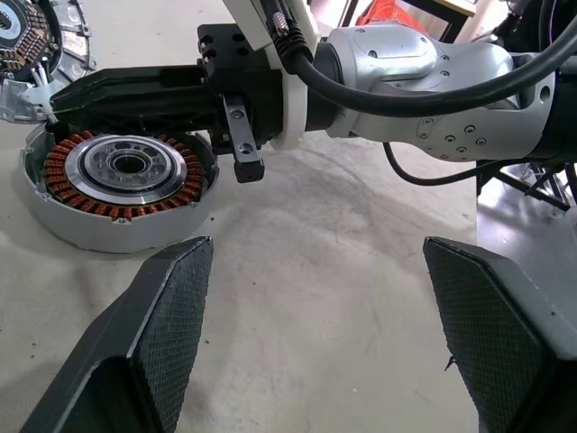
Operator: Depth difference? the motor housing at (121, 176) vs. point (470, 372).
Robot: 9.9 cm
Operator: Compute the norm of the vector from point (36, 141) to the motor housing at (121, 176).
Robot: 4.4 cm
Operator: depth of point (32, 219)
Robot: 16.9 cm
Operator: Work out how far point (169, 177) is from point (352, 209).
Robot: 13.3 cm
